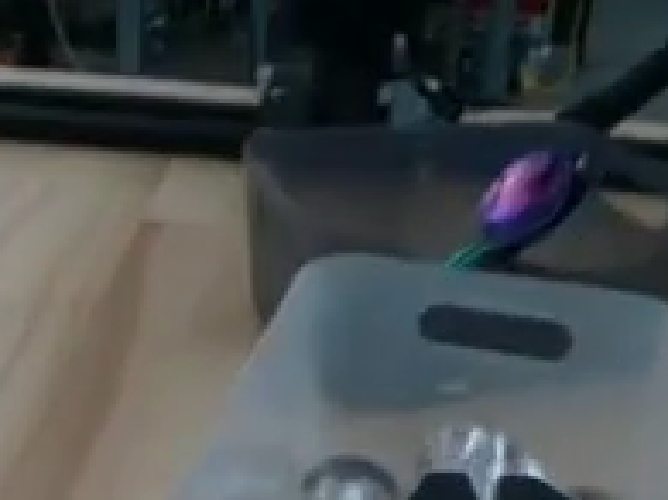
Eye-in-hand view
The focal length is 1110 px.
**Question:** Can you tell how far point column 169, row 210 is from the camera (millimetres)? Just the number.
**Answer:** 660

**Question:** is point column 22, row 460 more distant from the lens than point column 409, row 35
Return a boolean.
**Answer:** false

**Question:** How far away does point column 128, row 200 sit from the point where this was shot (millimetres)? Just the number.
**Answer:** 668

**Question:** the depth at point column 457, row 450 (millimetres)? Just the number.
**Answer:** 417

**Question:** What is the depth value of point column 597, row 241 (millimetres)? Just the number.
**Answer:** 564

**Question:** How far is it from point column 457, row 450 over to point column 597, row 241 (millimetres)? Just the number.
**Answer:** 189

**Question:** What's the depth of point column 378, row 426 in this frame (millimetres)? Just the number.
**Answer:** 427

